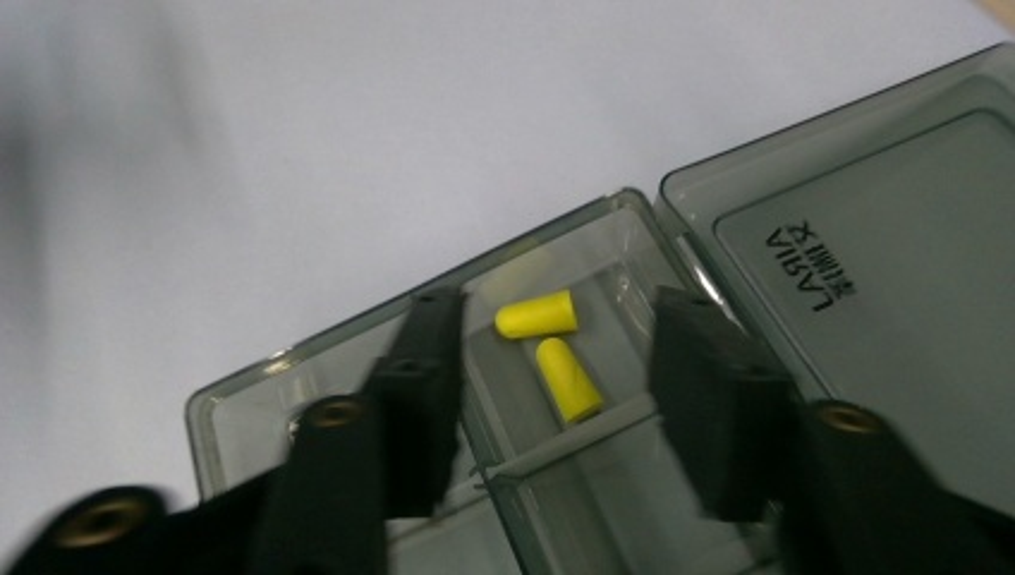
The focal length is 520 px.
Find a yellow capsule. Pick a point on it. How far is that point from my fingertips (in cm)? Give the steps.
Where the fingertips would meet: at (547, 317), depth ≈ 11.2 cm
Yellow capsule: at (573, 389), depth ≈ 15.1 cm
Forward = object depth − fingertip depth = 15.1 − 11.2 = 3.9 cm
Right of the fingertips ≈ 1.0 cm
Down from the fingertips ≈ 2.3 cm
Total distance = √(forward² + right² + down²) = √(3.9² + 1.0² + 2.3²) = 4.6 cm
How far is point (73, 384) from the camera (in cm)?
19.1
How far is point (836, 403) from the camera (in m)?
0.070
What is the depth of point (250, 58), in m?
0.236
